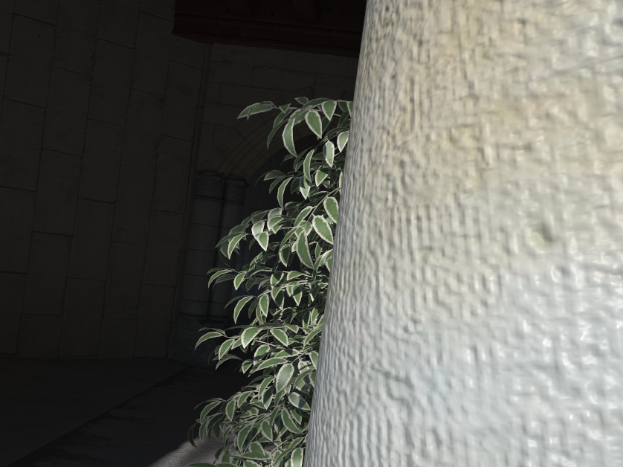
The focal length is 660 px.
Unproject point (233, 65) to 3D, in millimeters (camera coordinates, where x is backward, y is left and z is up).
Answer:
(-6039, 710, 1515)

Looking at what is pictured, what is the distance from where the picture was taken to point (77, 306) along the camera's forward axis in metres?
5.62

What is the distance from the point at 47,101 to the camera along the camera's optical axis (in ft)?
17.7

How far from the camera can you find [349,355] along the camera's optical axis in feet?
0.77

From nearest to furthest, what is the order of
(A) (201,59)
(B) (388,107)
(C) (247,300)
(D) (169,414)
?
(B) (388,107), (C) (247,300), (D) (169,414), (A) (201,59)

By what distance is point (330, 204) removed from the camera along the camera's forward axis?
120cm

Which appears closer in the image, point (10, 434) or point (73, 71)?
point (10, 434)

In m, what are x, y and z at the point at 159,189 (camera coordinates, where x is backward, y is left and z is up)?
(-5.99, 1.37, 0.40)

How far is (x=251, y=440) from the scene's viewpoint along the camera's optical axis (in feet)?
4.44

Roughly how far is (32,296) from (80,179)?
1045mm

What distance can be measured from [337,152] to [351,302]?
10696 millimetres

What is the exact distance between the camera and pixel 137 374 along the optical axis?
5315mm

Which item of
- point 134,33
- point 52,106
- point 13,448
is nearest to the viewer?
point 13,448

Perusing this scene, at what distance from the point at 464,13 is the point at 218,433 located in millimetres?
1495

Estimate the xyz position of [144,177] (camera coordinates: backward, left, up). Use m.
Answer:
(-5.90, 1.49, 0.50)

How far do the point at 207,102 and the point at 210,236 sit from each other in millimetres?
1211

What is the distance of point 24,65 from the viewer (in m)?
5.28

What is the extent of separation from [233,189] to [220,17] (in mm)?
1526

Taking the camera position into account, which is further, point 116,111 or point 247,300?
point 116,111

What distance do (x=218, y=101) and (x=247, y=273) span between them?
4720 mm

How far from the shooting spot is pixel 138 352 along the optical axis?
5956mm

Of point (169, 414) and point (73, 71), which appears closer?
point (169, 414)

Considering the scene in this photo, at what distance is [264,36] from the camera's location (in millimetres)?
5897
